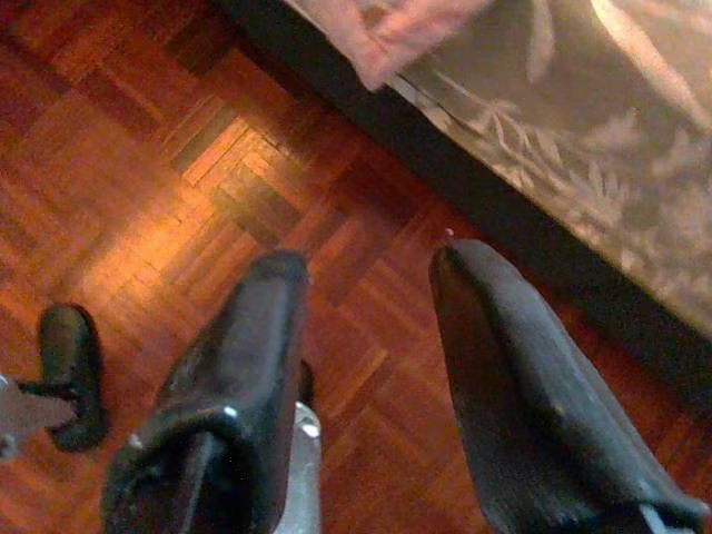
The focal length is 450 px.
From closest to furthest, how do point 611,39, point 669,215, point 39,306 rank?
1. point 611,39
2. point 669,215
3. point 39,306

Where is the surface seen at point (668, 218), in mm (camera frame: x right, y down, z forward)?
(292, -42, 402)

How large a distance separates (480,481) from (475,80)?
15.62 inches

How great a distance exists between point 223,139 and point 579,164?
0.502 meters

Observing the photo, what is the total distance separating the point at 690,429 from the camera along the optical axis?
27.42 inches

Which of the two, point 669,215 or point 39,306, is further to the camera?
point 39,306

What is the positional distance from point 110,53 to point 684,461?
109.3 centimetres

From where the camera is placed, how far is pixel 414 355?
68.1 centimetres

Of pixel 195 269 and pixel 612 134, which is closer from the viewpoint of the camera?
pixel 612 134

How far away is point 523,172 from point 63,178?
0.635 metres

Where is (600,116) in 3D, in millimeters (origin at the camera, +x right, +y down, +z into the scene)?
(205, -121, 358)

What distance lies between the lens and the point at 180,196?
2.206 ft

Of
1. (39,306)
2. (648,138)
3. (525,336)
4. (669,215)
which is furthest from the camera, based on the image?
(39,306)

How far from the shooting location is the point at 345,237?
0.691 metres

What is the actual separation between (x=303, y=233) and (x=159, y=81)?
32.0 centimetres

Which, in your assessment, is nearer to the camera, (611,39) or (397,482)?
(611,39)

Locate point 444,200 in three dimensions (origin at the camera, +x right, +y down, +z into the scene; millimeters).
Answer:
(149, -100, 697)

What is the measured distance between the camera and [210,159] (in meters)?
0.682

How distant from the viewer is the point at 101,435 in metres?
0.611

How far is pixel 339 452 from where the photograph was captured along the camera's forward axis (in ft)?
2.154

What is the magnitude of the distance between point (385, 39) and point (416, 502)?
0.615m

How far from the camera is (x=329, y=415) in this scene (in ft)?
2.169

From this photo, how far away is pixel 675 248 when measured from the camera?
42.6 cm
